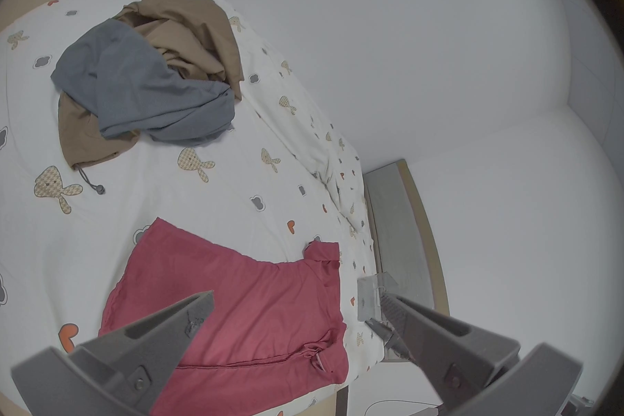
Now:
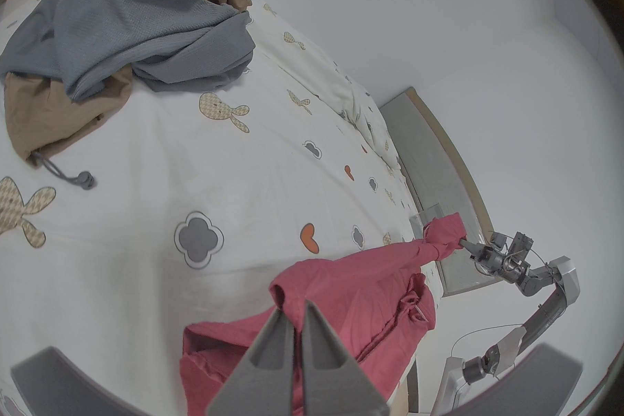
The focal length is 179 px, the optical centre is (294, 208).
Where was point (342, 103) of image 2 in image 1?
[316, 165]
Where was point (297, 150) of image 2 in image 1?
[242, 201]
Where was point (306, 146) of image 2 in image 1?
[253, 199]
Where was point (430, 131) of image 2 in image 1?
[407, 203]
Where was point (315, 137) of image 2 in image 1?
[266, 193]
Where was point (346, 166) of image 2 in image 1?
[291, 221]
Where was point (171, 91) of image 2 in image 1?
[164, 142]
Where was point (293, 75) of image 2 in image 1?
[277, 134]
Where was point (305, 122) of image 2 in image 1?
[265, 179]
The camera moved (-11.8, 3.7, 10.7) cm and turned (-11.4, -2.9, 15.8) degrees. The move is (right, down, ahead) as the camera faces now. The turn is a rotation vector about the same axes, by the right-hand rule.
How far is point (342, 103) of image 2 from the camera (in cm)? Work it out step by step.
In image 1: (316, 165)
Lens distortion: too large to triangulate
Estimated depth: about 58.7 cm
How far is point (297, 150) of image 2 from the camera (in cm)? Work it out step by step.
In image 1: (242, 201)
Lens distortion: small
Corrected for the turn = (242, 201) rotated by (11.4, 2.9, -15.8) degrees = (246, 179)
Disparity in x = 246 - 297 = -51 px
Pixels from centre = 246 - 294 = -48 px
Depth = (focal length * move right - pixels from centre * move ahead) / disparity = (179 * (-11.8) - (-48) * 10.7) / (-51) = (-2112.2 - (-513.6)) / (-51) = -1598.6 / (-51) = 31.3 cm
